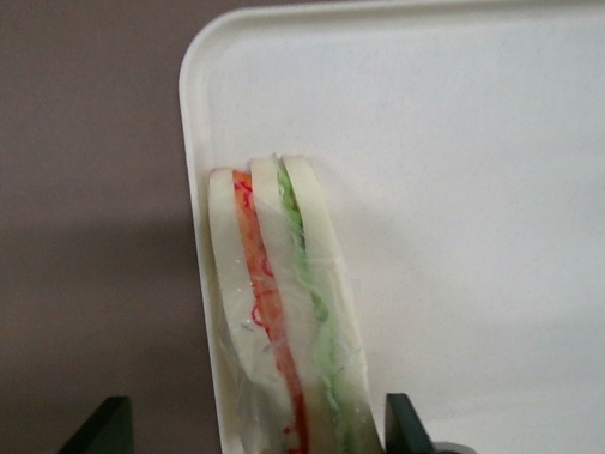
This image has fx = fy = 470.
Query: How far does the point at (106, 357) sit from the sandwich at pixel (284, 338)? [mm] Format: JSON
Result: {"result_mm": 138}
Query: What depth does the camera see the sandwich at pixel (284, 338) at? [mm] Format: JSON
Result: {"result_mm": 156}
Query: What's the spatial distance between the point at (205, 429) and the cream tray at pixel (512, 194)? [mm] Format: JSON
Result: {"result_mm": 203}
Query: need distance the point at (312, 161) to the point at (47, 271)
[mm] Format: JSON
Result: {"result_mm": 147}
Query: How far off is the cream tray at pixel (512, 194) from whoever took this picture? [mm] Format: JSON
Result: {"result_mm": 225}
